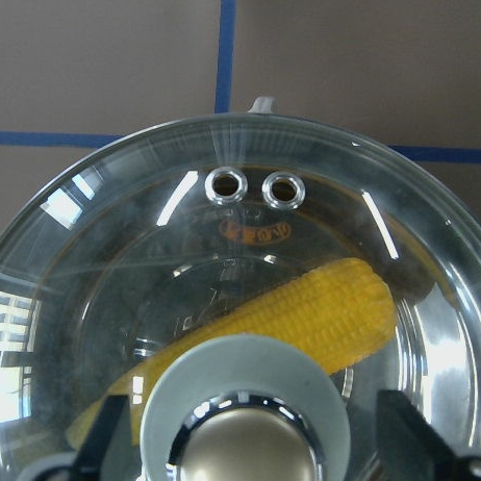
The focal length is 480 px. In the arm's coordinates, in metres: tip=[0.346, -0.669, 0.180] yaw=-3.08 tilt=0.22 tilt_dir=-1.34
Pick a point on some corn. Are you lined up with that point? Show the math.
Corn: at (333, 311)
Where the gripper would land: (251, 408)
Gap right in the image ≈ 0.042 m
Gap up in the image ≈ 0.028 m
Image right, in the arm's axes = (cos(yaw), sin(yaw)) = (cos(-3.08), sin(-3.08)) = (-0.998, -0.062)
Image up, in the arm's axes = (-sin(yaw), cos(yaw)) = (0.062, -0.998)
Move = gap right · image right + gap up · image up = 0.042 · (-0.998, -0.062) + 0.028 · (0.062, -0.998) = (-0.040, -0.031) m
New position = tip + move = (0.346, -0.669) + (-0.040, -0.031) = (0.306, -0.700) m
Distance to move = √((-0.040)² + (-0.031)²) = 0.051 m
Lined up (within 0.02 m)? 0.051 ≥ 0.02, so no
